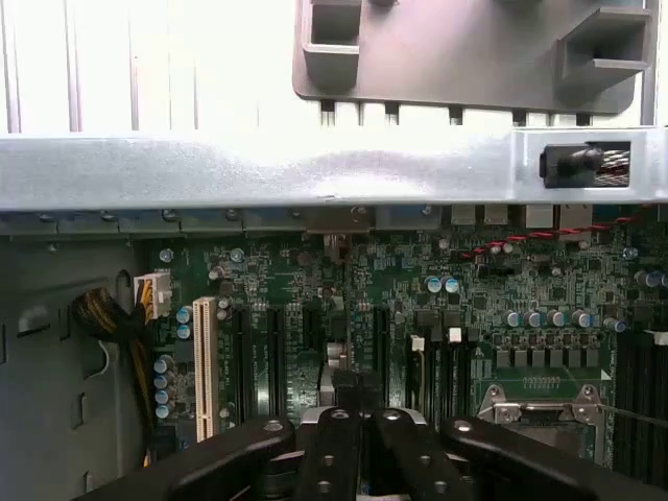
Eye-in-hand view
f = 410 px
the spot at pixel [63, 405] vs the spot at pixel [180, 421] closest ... The spot at pixel [63, 405].
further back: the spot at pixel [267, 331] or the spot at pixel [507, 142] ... The spot at pixel [267, 331].
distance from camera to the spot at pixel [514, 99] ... 248 mm.
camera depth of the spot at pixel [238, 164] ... 87 mm.
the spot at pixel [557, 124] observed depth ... 252 mm.
